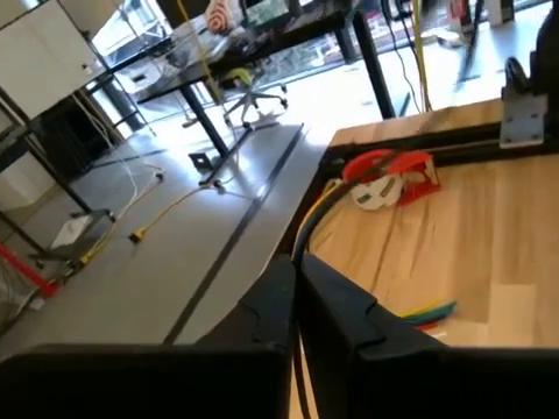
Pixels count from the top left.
Prompt: Compared to the red tape dispenser at [391, 180], how much farther from the lens is the surface at [517, 35]?
Response: ~196 cm

Prompt: Compared to the surface at [28, 147], how much farther from the lens is the surface at [100, 171]?
Response: ~159 cm

Prompt: Compared to the surface at [223, 207], how much farther from the lens is the surface at [70, 54]?
Response: ~125 cm

